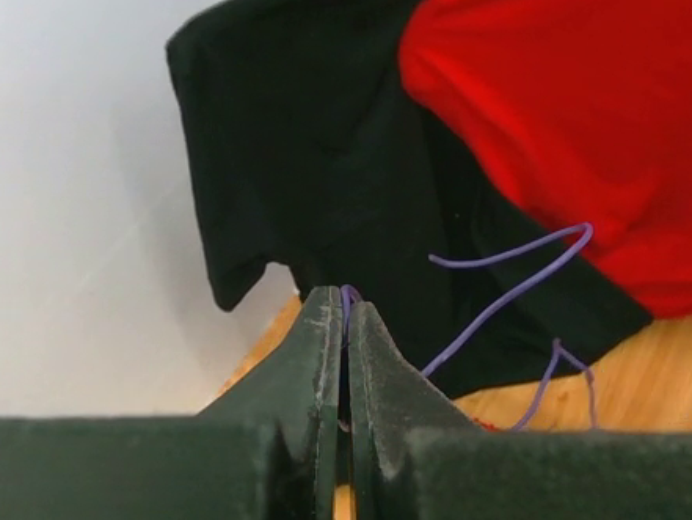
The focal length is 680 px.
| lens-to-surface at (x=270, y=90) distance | 18.4 in |
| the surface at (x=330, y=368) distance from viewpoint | 4.0 in |
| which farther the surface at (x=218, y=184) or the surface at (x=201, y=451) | the surface at (x=218, y=184) |
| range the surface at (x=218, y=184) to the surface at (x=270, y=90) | 3.2 in |
